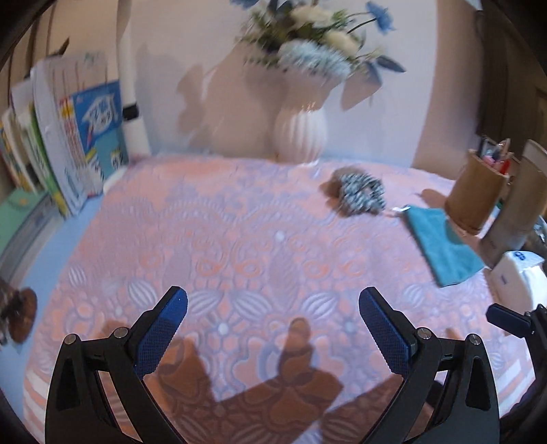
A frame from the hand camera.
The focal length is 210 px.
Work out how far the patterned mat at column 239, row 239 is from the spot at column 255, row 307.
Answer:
about 0.08 metres
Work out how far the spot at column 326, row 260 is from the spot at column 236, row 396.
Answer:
about 0.15 metres
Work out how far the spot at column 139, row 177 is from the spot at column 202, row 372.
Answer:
about 0.30 metres
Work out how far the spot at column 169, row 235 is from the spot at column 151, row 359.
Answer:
about 0.17 metres
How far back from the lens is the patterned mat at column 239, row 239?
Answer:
about 0.22 metres
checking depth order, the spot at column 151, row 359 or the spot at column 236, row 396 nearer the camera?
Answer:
the spot at column 151, row 359
